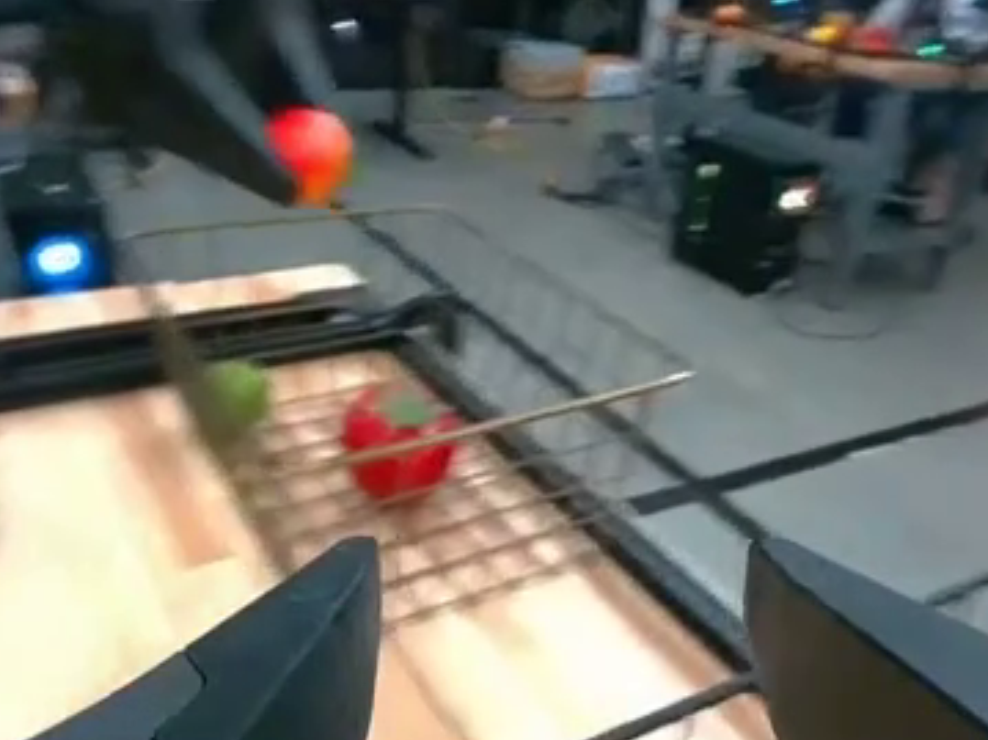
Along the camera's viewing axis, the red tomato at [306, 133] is 30.7 centimetres out.
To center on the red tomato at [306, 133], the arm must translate left.
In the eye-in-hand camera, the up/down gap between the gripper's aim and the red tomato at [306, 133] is 4.4 centimetres up.
